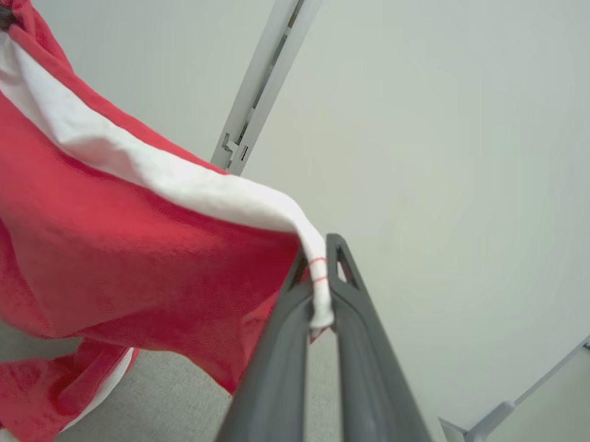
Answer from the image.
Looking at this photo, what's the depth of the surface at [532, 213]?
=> 25.8 in
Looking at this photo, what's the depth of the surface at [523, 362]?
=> 30.9 in
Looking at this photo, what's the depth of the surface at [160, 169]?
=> 5.9 in
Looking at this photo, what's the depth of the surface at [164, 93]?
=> 27.8 in
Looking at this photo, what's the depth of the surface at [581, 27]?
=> 21.0 in
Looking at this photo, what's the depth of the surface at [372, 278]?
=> 30.2 in
